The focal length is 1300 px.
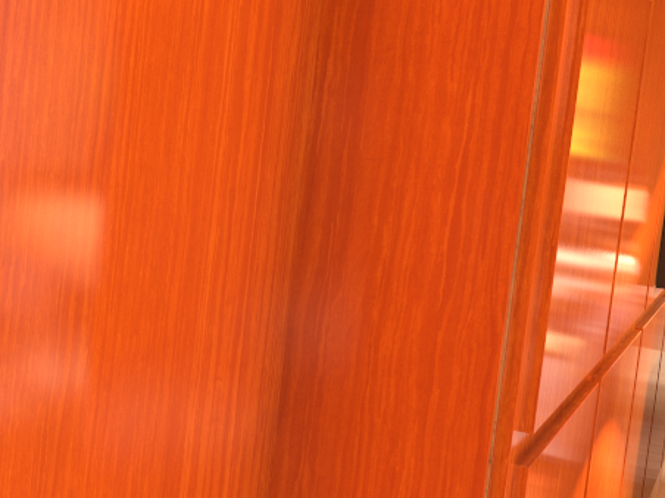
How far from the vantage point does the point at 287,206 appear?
189 cm

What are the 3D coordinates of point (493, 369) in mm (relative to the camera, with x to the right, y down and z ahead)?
(227, 171, 1868)

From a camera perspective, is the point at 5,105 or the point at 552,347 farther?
the point at 552,347

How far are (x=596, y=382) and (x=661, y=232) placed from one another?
3.39ft

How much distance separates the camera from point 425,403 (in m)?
1.90

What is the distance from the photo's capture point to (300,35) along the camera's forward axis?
1848 millimetres

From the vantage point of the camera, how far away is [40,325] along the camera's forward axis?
128cm

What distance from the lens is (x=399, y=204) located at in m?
1.89

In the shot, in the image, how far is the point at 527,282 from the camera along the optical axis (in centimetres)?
187

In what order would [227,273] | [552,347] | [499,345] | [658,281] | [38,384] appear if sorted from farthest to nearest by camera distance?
[658,281] → [552,347] → [499,345] → [227,273] → [38,384]

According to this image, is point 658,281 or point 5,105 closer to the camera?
point 5,105

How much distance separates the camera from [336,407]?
1950 millimetres

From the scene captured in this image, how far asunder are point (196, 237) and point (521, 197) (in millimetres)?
500

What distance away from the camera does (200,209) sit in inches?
63.3

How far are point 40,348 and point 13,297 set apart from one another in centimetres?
8

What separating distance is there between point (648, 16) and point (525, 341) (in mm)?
998

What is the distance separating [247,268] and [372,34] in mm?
394

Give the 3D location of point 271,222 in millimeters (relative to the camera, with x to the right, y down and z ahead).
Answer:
(-87, -38, 1844)

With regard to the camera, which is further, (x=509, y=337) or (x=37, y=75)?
(x=509, y=337)

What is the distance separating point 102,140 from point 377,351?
70 centimetres

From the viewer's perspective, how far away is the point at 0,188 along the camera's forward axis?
3.88ft

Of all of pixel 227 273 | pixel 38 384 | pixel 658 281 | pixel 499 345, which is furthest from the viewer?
pixel 658 281

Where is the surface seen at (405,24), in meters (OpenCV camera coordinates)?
(0.10, -0.32, 1.87)
